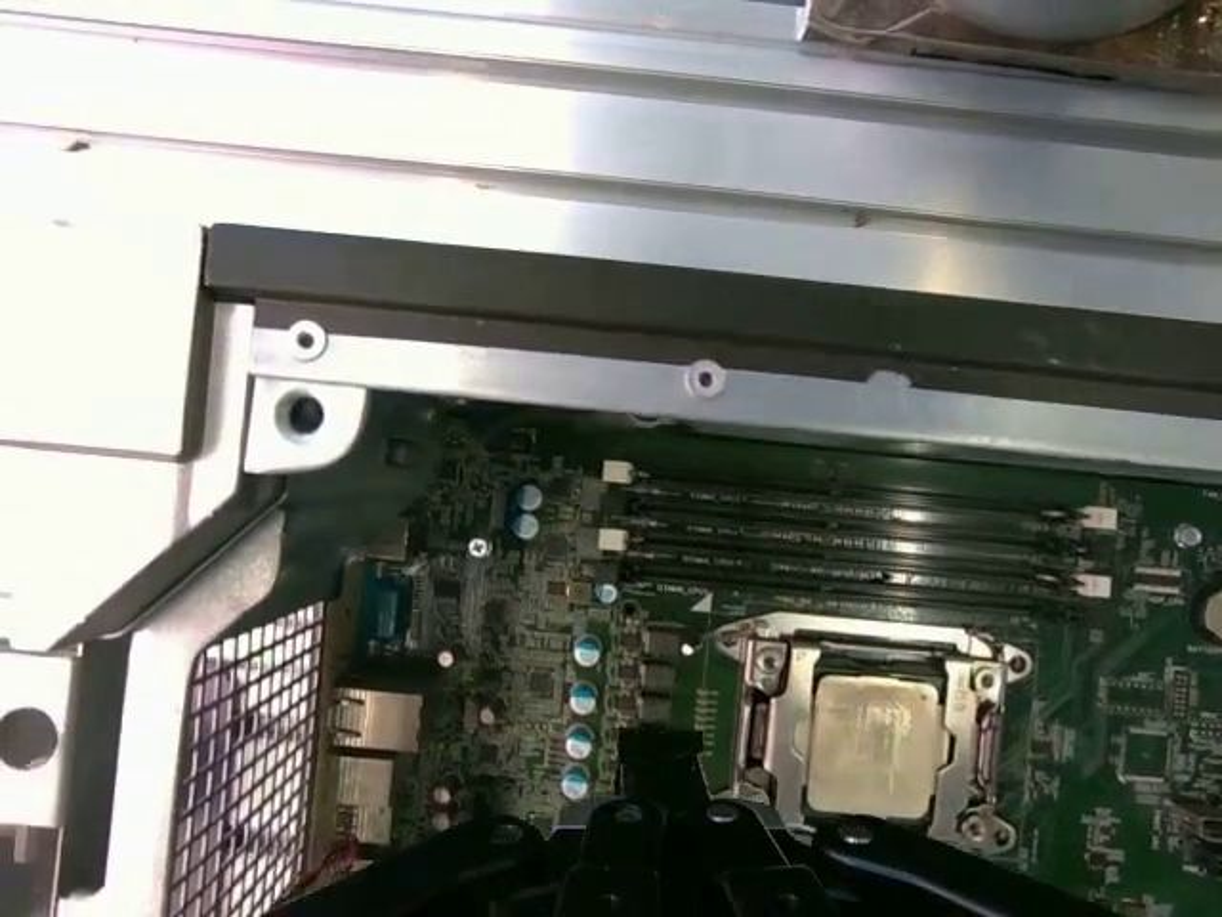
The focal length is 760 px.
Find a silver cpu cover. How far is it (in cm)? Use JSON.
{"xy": [871, 717], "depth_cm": 23.4}
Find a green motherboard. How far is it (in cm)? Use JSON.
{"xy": [579, 554], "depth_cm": 24.1}
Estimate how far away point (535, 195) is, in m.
0.268
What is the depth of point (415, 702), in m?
0.213
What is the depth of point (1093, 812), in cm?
24.3
